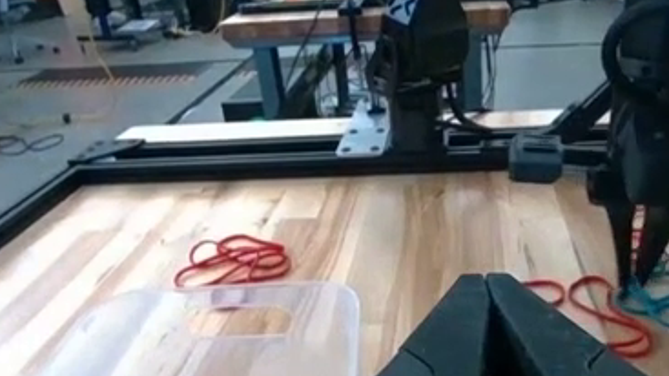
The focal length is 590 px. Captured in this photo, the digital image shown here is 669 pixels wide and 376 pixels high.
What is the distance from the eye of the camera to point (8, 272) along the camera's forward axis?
532 mm

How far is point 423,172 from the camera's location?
0.60 m

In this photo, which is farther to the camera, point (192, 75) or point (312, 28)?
point (192, 75)

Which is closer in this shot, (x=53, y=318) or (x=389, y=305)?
(x=389, y=305)

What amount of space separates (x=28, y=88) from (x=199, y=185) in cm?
434.9

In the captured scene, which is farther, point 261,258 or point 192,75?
point 192,75

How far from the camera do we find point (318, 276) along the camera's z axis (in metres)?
0.46

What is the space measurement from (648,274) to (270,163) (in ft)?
1.30

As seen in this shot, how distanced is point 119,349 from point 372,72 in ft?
1.14

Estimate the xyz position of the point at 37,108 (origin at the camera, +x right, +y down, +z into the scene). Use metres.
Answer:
(-1.797, -0.485, 3.992)

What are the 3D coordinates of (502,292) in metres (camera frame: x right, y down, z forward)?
(0.027, 0.017, 0.091)

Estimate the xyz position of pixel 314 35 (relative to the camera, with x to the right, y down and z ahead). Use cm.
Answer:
(-4.5, -39.0, 155.5)

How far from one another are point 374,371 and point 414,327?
46 millimetres

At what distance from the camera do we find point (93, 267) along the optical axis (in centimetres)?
52.2

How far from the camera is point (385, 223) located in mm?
521

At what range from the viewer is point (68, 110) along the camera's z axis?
3.88m

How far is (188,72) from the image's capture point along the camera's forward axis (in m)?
4.36

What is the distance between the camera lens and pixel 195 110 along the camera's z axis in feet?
11.75

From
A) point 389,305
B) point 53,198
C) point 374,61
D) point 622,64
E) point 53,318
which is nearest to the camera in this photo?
point 622,64

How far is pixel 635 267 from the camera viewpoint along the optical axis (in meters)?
0.38

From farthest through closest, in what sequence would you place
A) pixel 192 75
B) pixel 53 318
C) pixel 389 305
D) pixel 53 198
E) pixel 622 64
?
pixel 192 75, pixel 53 198, pixel 53 318, pixel 389 305, pixel 622 64

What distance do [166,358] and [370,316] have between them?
5.25 inches
